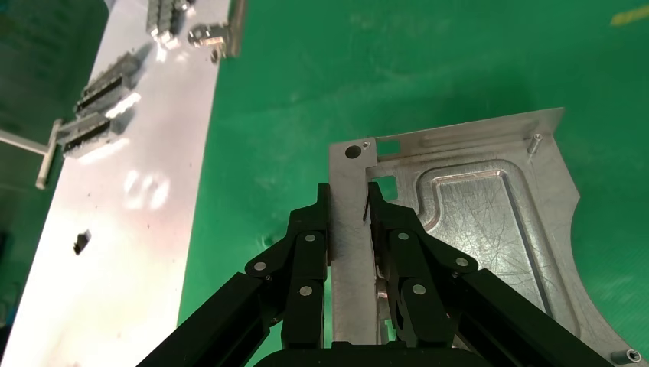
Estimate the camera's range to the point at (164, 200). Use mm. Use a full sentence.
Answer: The point at (164, 200) sits 470 mm from the camera.
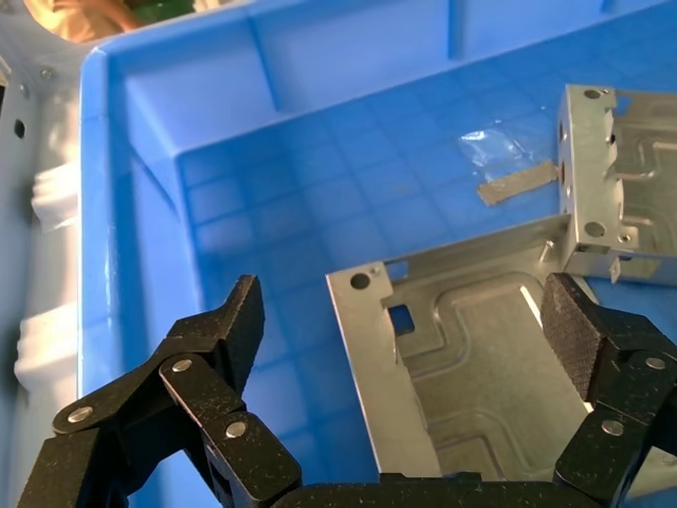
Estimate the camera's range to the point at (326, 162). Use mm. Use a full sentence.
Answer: The point at (326, 162) sits 324 mm from the camera.
